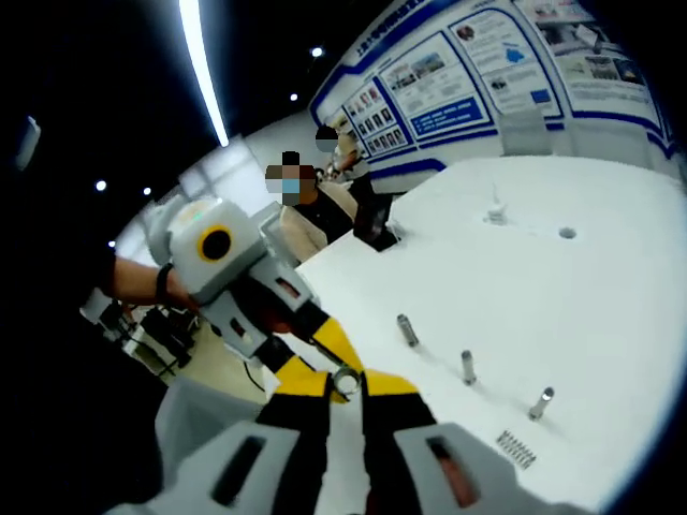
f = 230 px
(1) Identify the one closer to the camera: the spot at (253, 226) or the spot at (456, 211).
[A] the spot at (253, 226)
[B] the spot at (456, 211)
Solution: A
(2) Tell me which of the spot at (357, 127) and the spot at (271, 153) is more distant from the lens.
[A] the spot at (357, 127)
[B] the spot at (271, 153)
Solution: B
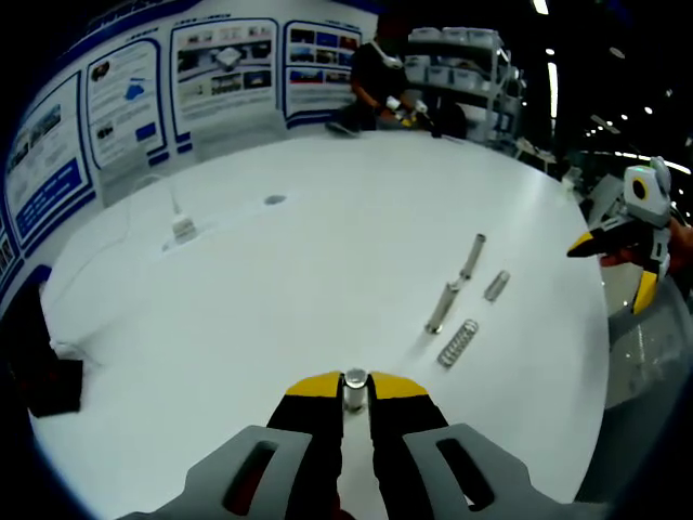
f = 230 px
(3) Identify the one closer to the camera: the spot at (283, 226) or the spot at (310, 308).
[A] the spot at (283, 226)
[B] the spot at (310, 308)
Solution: B
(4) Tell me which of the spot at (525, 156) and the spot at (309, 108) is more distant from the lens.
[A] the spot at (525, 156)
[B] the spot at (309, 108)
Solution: A
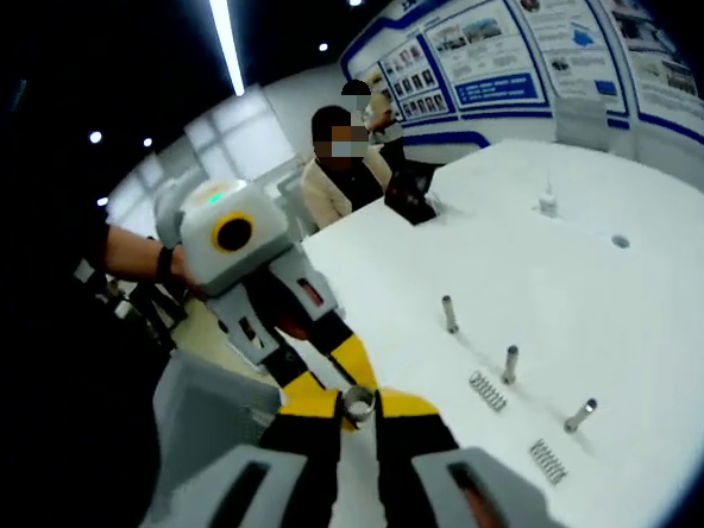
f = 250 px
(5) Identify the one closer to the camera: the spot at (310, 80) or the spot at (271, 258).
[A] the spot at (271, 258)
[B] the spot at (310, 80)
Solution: A
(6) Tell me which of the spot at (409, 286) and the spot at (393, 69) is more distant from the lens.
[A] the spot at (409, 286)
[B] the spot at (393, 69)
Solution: B
